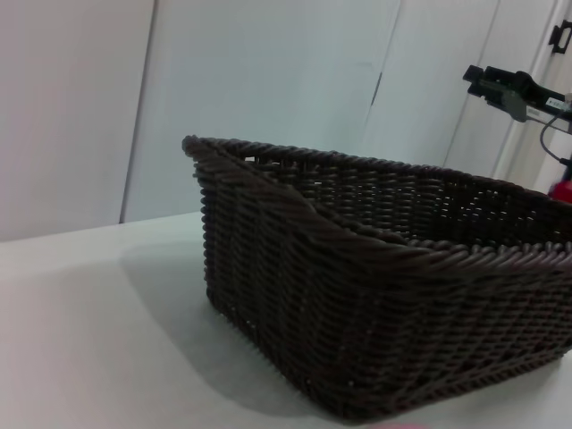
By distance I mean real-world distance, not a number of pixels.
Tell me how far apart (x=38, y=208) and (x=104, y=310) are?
5.41 inches

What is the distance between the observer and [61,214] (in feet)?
1.583

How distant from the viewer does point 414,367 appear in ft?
1.028

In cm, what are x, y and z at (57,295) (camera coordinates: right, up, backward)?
(-15.6, -5.5, -38.5)

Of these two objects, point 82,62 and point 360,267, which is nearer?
point 360,267

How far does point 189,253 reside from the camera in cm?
50.9

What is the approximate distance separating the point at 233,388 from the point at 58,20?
0.298 metres

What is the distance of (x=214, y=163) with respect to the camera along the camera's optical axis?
13.68 inches

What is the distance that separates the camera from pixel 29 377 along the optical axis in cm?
29.7

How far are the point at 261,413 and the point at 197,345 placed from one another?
0.071 meters

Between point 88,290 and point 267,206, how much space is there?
17.8 cm

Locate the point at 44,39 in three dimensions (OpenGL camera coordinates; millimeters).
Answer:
(-175, 132, -409)

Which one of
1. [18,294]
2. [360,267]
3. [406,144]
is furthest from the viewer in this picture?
[406,144]

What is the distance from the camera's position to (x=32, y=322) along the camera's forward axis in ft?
1.138

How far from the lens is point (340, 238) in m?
0.262

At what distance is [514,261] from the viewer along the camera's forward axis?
28.3cm

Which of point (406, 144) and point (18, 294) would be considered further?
point (406, 144)

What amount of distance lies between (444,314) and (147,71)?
338 millimetres

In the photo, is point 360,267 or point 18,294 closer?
point 360,267

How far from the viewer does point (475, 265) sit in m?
0.265

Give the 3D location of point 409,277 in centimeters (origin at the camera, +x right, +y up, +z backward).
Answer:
(6.3, -2.9, -26.3)

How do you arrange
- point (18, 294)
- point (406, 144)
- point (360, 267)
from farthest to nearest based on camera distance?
point (406, 144)
point (18, 294)
point (360, 267)

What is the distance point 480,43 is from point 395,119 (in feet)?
0.964
